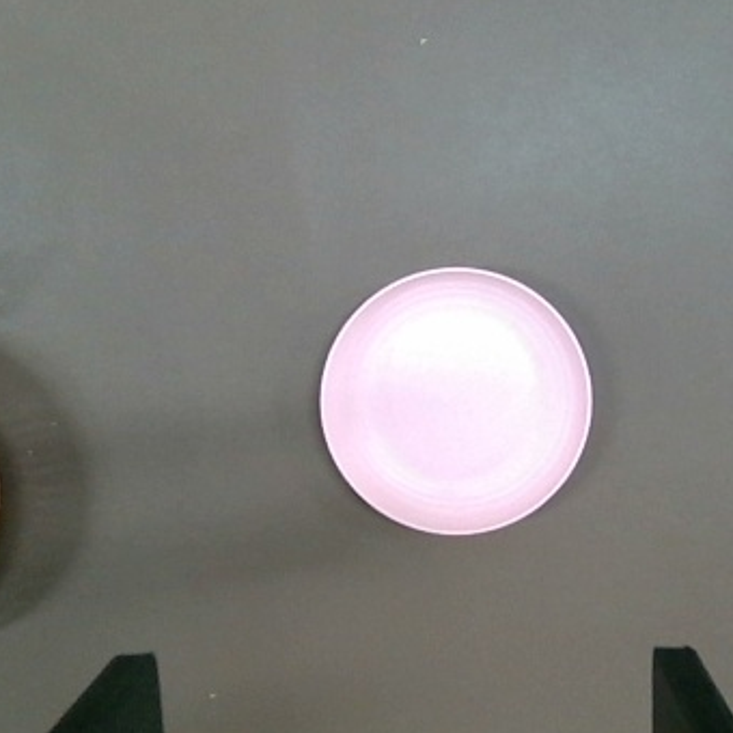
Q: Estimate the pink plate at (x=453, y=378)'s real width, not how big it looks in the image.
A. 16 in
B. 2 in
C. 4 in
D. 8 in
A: D. 8 in
